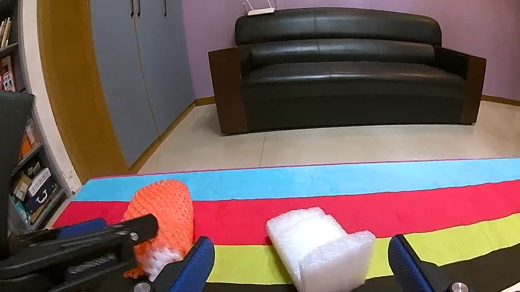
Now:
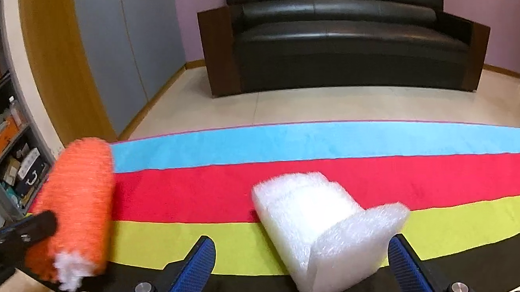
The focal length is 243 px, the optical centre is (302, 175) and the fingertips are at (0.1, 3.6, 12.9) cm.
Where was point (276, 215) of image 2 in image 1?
[284, 240]
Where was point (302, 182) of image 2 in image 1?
[305, 216]
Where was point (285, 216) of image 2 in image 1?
[290, 241]
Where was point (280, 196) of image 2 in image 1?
[287, 228]
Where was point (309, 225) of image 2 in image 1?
[309, 243]
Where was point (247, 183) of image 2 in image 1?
[262, 215]
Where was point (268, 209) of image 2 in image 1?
[278, 236]
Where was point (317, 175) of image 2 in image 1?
[316, 209]
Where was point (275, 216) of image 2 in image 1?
[283, 241]
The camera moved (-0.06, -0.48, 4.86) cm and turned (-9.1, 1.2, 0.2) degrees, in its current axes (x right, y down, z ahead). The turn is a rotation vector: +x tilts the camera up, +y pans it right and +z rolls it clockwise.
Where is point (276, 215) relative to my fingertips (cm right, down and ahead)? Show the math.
Same point in image 1: (284, 240)
Lens distortion: too large to triangulate
Estimated depth ≈ 14.1 cm
Right of the camera = (x − centre x) × depth / focal length = (276 − 302) × 14.1 / 243 = -1.5 cm
Down from the camera = (y − centre y) × depth / focal length = (215 − 175) × 14.1 / 243 = 2.3 cm
Offset = (right, down, depth) − fingertips = (-1.5, 2.3, 14.1) − (0.1, 3.6, 12.9) = (-1.6, -1.3, 1.2) cm
Would closing now pinch that exact spot? maybe
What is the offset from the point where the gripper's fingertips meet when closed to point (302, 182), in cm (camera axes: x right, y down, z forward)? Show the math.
Same point in image 1: (305, 216)
Lens distortion: small
With the camera's turn undone = (305, 216) rotated by (9.1, -1.2, -0.2) degrees = (300, 177)
Parallax in y = 177 − 182 = -5 px, too small to triangulate
Estimated depth ≈ 15.9 cm
Right of the camera = (x − centre x) × depth / focal length = (302 − 302) × 15.9 / 243 = 0.0 cm
Down from the camera = (y − centre y) × depth / focal length = (182 − 175) × 15.9 / 243 = 0.5 cm
Offset = (right, down, depth) − fingertips = (0.0, 0.5, 15.9) − (0.1, 3.6, 12.9) = (-0.1, -3.1, 3.0) cm
Would closing now pinch that exact spot? no
